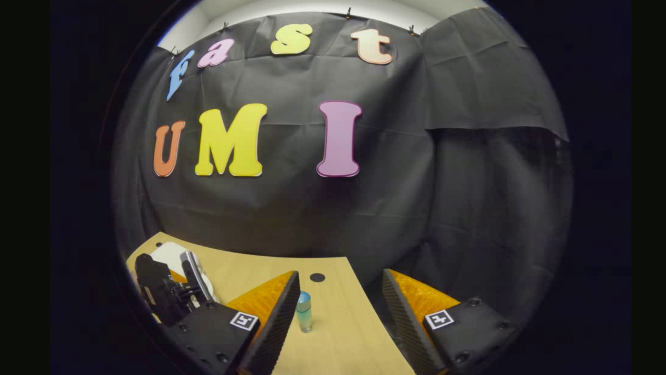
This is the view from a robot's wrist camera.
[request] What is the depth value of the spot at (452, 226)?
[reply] Around 0.785m.
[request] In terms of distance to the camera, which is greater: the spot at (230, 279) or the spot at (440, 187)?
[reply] It would be the spot at (440, 187).
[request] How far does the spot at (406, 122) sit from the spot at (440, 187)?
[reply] The distance is about 0.420m.
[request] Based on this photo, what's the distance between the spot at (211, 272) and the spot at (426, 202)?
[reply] Estimated: 1.103m.
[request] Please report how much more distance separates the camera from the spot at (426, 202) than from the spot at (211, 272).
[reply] That's about 0.357m.
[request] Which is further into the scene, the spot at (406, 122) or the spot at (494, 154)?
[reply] The spot at (406, 122) lies farther out.
